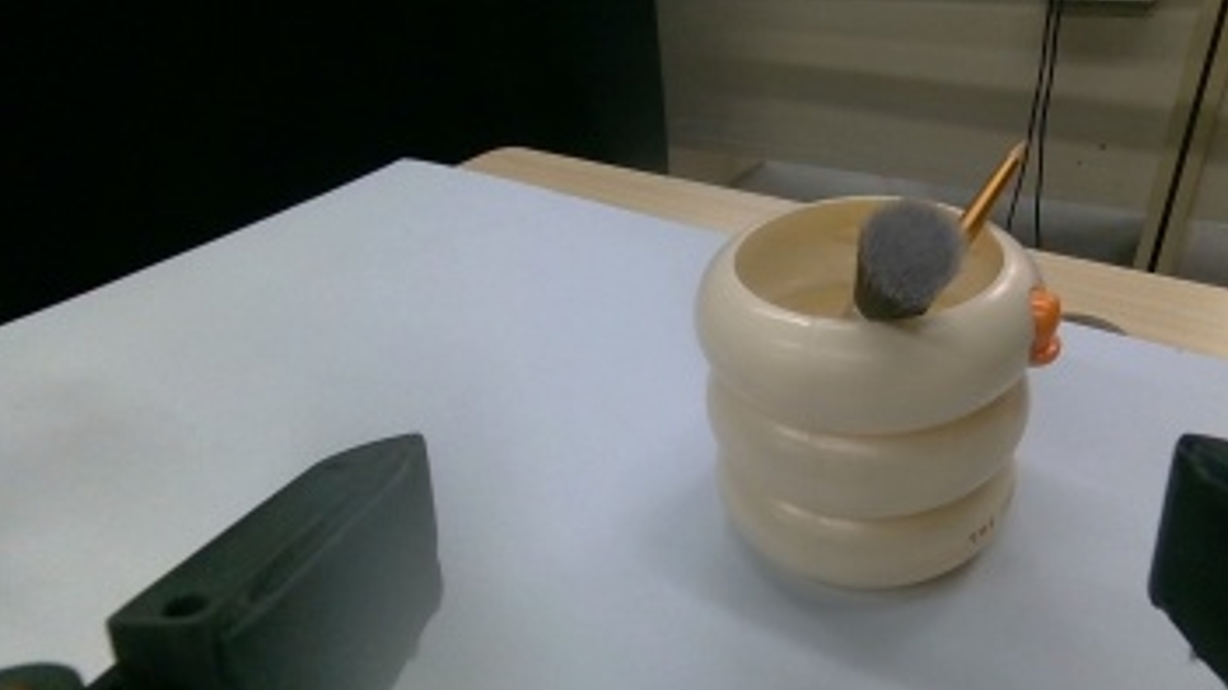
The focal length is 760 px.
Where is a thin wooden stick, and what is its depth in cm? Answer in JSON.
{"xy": [995, 187], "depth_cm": 22.6}
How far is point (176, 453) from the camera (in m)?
0.344
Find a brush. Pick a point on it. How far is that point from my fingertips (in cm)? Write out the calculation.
Where the fingertips would meet: at (787, 455), depth ≈ 11.2 cm
Brush: at (907, 253), depth ≈ 17.2 cm
Ahead = object depth - fingertip depth = 17.2 - 11.2 = 6.0 cm
Right of the fingertips ≈ 3.2 cm
Down from the fingertips ≈ -4.2 cm
Straight-line distance = sqrt(ahead^2 + right^2 + down^2) = sqrt(6.0^2 + 3.2^2 + (-4.2)^2) = 8.0 cm
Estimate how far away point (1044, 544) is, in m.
0.256
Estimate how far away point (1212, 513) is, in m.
0.080
